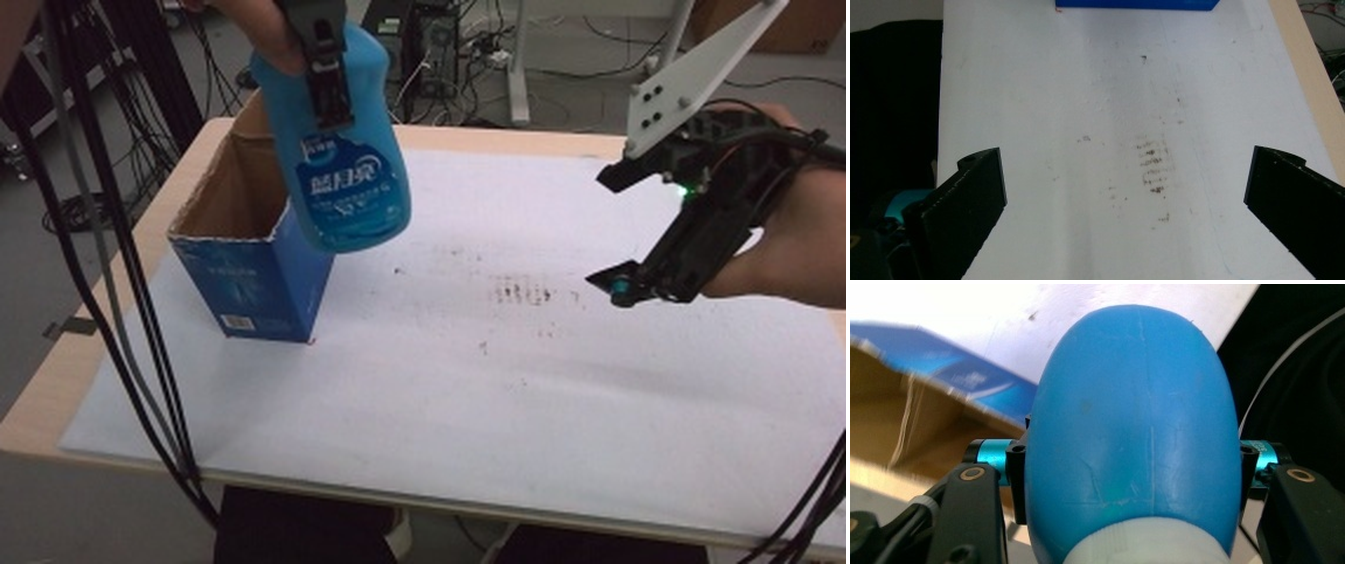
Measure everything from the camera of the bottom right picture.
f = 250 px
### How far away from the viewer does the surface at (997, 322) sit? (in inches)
approximately 13.7 in

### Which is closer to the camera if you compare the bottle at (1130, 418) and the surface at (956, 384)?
the bottle at (1130, 418)

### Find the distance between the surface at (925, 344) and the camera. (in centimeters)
approximately 28.5 cm

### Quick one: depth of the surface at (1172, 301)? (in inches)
approximately 13.8 in

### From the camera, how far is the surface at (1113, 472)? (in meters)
approximately 0.061 m

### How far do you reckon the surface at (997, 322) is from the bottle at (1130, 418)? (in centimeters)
approximately 34.7 cm

